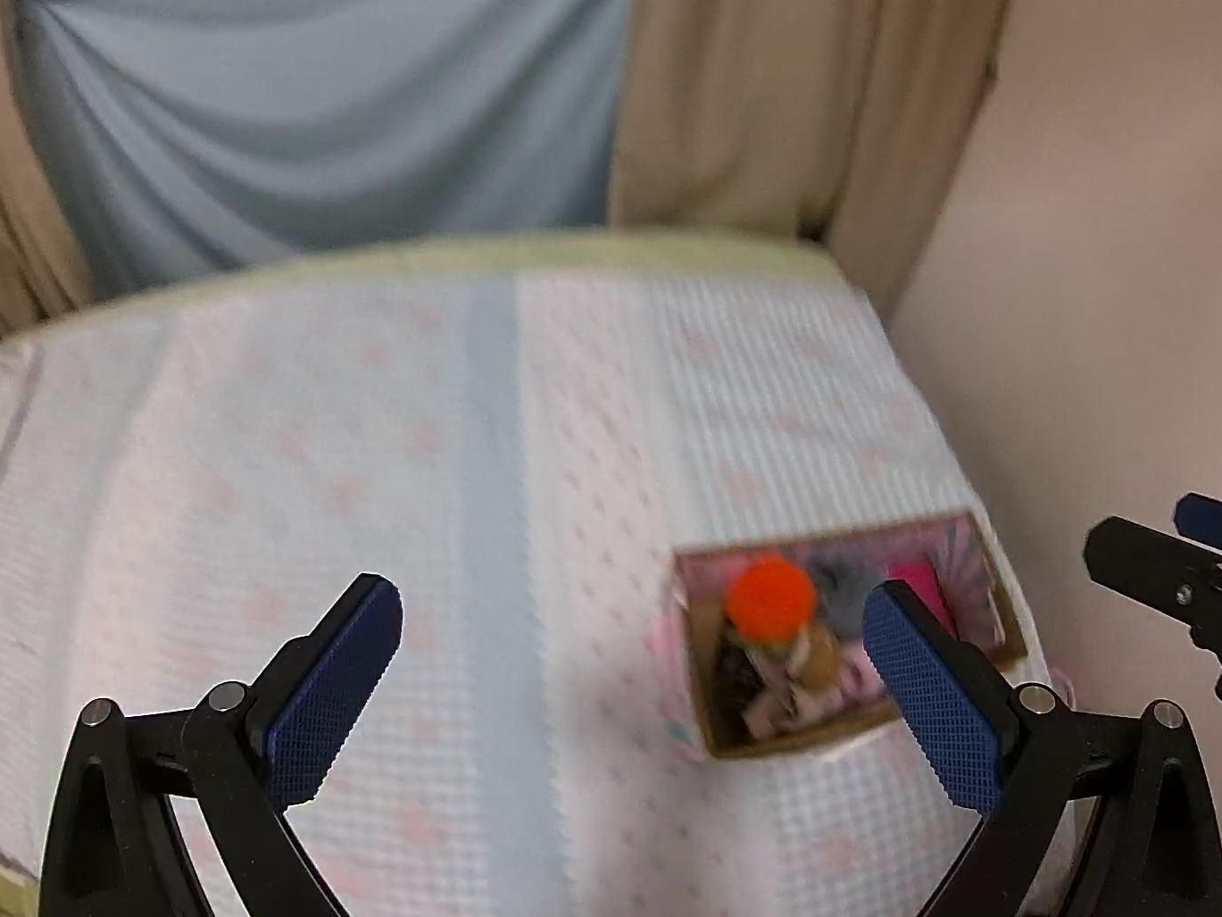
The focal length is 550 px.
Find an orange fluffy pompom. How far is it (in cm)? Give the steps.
Location: (769, 602)
Edge pixels: (739, 633), (803, 569)
Size in pixels = √((803 - 739)² + (633 - 569)²) = 91 px
Physical size ≈ 7.5 cm
Depth = focal length · physical size / size in pixels = 550 · 7.5 / 91 = 45.3 cm
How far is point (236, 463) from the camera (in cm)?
55.9
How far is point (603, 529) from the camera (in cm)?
56.3
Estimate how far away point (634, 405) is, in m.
0.653
